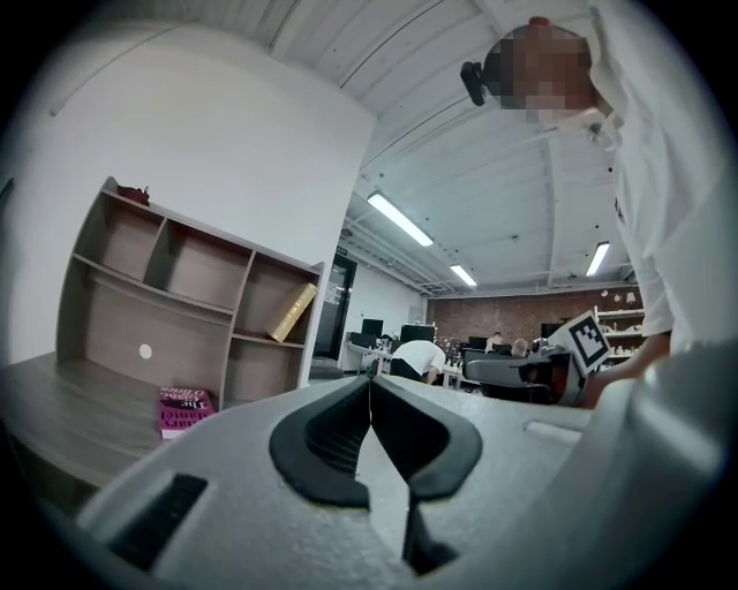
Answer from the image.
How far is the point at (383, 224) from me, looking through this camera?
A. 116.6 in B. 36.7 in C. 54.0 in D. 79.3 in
A
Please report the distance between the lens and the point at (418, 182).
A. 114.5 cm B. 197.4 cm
B
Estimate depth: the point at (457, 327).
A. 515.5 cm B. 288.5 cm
A
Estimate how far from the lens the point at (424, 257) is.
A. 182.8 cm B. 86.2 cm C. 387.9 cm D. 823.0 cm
C
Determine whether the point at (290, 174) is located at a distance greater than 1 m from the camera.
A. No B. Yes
A
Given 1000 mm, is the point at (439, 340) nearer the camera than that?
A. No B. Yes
A
